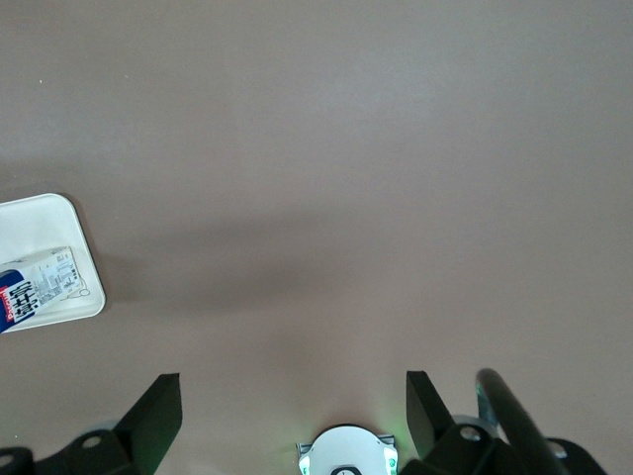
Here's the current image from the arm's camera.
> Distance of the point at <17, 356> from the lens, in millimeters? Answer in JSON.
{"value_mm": 702}
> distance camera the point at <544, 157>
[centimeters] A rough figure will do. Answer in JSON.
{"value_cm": 59}
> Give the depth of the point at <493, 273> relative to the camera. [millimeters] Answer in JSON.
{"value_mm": 638}
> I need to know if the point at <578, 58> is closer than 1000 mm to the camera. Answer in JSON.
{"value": true}
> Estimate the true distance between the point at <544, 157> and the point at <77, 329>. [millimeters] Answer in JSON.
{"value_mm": 843}
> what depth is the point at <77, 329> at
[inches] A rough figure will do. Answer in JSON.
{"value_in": 27}
